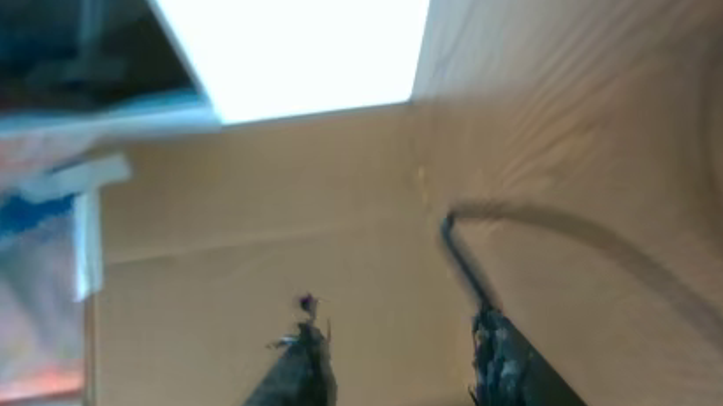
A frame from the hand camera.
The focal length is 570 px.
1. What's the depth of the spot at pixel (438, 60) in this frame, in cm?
75.2 cm
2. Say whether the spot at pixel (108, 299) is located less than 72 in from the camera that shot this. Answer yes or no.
yes
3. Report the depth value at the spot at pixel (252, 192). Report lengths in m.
1.020 m
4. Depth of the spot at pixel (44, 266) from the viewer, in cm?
97.9 cm
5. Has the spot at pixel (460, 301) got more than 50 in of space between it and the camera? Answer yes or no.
no
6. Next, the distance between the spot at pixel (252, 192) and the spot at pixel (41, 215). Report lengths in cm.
35.9 cm
